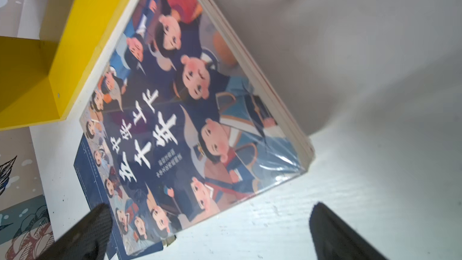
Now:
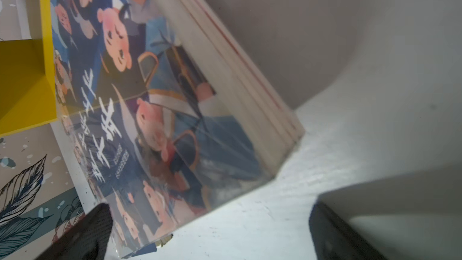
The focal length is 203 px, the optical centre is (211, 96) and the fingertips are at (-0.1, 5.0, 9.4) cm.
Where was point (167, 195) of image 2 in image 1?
[217, 187]
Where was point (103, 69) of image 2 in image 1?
[173, 93]
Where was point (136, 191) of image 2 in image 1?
[180, 186]
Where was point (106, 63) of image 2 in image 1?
[178, 90]
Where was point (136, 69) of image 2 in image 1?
[211, 100]
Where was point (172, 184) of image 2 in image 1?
[225, 178]
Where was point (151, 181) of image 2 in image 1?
[202, 177]
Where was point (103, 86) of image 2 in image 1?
[167, 105]
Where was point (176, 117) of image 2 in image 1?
[242, 134]
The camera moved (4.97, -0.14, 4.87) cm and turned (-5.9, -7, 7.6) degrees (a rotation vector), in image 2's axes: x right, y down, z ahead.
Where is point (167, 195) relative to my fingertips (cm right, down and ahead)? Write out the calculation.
Same point in image 1: (217, 187)
Lens distortion: small
With the camera's turn undone = (217, 187) rotated by (5.9, 7, -7.6) degrees = (252, 161)
Parallax in x = 252 − 167 = 85 px
Pixels from centre = 252 − 211 = 41 px
Depth = (focal length × move right − pixels from centre × move ahead) / parallax = (203 × 4.97 − 41 × 4.87) / 85 = (1008.91 − 199.67) / 85 = 809.24 / 85 = 9.5 cm
Right of the camera ≈ -2.1 cm
Down from the camera ≈ 4.3 cm
Offset = (right, down, depth) − fingertips = (-2.1, 4.3, 9.5) − (-0.1, 5.0, 9.4) = (-2.0, -0.7, 0.1) cm
Between the fingers? yes
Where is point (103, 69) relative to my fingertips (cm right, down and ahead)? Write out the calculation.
Same point in image 1: (173, 93)
Lens distortion: small
With the camera's turn undone = (173, 93) rotated by (5.9, 7, -7.6) degrees = (197, 76)
Parallax in x = 197 − 103 = 94 px
Pixels from centre = 197 − 211 = -14 px
Depth = (focal length × move right − pixels from centre × move ahead) / parallax = (203 × 4.97 − (-14) × 4.87) / 94 = (1008.91 − (-68.18)) / 94 = 1077.09 / 94 = 11.5 cm
Right of the camera ≈ -6.2 cm
Down from the camera ≈ -1.4 cm
Offset = (right, down, depth) − fingertips = (-6.2, -1.4, 11.5) − (-0.1, 5.0, 9.4) = (-6.1, -6.4, 2.1) cm
Between the fingers? no
